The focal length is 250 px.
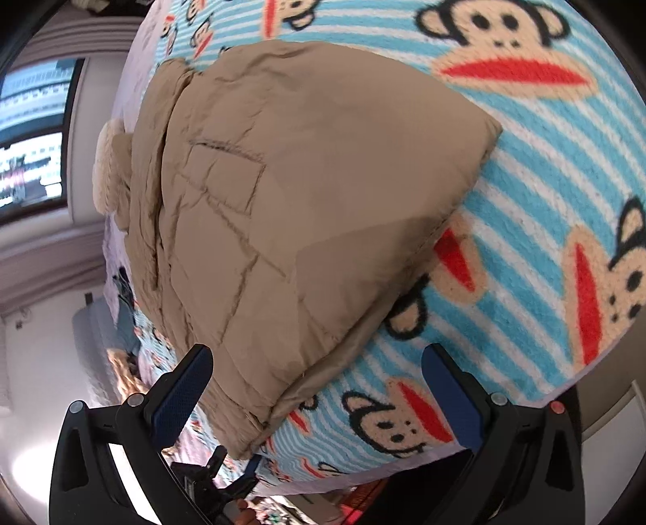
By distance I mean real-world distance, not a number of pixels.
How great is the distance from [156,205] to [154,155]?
77 millimetres

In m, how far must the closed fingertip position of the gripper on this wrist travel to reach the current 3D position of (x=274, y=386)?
0.057

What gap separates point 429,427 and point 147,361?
1210 millimetres

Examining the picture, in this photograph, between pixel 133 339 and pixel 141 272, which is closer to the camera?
pixel 141 272

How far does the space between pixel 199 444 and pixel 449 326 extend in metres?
0.939

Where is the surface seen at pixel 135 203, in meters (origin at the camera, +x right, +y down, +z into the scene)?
(-0.332, -0.133, 0.356)

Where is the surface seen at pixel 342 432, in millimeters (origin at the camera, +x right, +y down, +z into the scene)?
(19, 112, 153)

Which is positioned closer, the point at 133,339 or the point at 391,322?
the point at 391,322

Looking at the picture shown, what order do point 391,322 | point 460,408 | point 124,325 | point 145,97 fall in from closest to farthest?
1. point 460,408
2. point 391,322
3. point 145,97
4. point 124,325

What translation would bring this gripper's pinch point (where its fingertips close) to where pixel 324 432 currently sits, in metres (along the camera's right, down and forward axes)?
(0.005, 0.085, 0.037)

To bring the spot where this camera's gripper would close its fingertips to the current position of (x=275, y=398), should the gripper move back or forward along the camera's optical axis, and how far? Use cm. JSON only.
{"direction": "forward", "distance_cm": 3.7}

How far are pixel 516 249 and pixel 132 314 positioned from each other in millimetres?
1251

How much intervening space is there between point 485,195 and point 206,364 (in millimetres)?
132

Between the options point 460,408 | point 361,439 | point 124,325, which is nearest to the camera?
point 460,408

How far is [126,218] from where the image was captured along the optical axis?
0.407 m

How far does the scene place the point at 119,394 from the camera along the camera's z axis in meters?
1.050

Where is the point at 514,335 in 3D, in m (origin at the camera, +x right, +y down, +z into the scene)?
(0.081, 0.024, 0.076)

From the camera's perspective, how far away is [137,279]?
42.7cm

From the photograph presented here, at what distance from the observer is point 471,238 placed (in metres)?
0.084

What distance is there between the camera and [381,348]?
121 millimetres

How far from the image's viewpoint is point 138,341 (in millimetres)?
981

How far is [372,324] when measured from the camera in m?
0.111

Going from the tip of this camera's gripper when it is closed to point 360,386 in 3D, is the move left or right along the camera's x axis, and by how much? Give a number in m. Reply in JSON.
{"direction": "right", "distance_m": 0.025}

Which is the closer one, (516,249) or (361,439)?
(516,249)

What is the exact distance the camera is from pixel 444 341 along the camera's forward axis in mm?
99

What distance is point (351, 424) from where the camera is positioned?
0.478ft

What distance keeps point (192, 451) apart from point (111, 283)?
3.862ft
